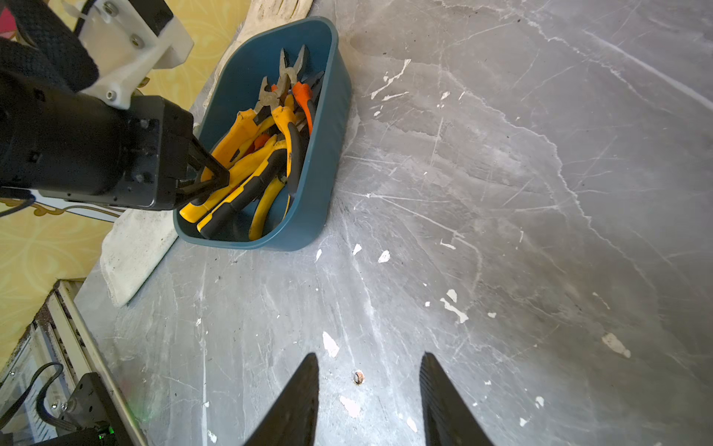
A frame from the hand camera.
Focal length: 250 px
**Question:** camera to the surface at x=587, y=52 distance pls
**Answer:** That's 22.2cm.

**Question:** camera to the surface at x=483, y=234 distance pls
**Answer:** That's 20.8cm.

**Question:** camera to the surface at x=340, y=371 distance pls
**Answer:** That's 21.7cm.

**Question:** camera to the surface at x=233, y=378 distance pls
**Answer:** That's 25.3cm.

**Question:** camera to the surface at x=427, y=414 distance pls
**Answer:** That's 8.3cm.

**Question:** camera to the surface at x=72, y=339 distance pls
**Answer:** That's 36.0cm.

